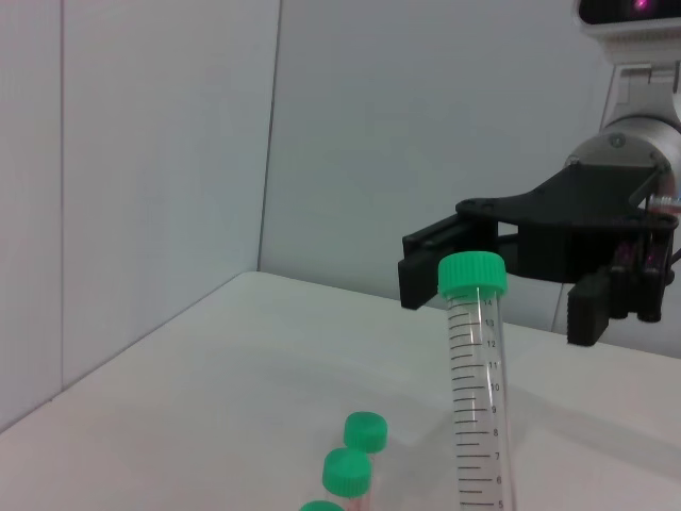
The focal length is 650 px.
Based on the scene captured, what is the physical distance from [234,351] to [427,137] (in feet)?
1.126

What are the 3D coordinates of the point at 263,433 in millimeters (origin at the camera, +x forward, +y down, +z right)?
(503, 136, -54)

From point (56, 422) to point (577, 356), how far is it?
538 millimetres

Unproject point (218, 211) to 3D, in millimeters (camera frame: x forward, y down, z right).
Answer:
(727, -53, -129)

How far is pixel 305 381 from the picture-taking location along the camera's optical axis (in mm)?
593

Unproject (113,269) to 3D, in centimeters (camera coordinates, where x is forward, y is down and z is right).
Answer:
(55.3, 1.0, -18.7)

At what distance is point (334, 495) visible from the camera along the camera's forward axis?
0.277 m

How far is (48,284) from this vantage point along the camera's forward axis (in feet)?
1.562

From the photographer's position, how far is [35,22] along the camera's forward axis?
1.323ft

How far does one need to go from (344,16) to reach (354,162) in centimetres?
16.9

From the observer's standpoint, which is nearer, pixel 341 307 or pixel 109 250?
pixel 109 250

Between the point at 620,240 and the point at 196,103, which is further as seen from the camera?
the point at 196,103

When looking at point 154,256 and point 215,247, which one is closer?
point 154,256

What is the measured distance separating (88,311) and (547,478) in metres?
0.384

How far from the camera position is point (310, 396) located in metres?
0.568

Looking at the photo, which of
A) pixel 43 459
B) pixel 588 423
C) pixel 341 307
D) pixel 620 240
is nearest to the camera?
pixel 620 240

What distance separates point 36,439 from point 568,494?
384mm

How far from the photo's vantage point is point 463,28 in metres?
0.724

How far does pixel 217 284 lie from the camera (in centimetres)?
77.5

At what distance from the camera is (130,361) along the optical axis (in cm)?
58.6

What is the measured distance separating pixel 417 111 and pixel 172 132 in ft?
1.005

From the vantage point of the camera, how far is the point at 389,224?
816 mm

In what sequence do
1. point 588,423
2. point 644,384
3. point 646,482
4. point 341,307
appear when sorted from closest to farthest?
point 646,482 → point 588,423 → point 644,384 → point 341,307
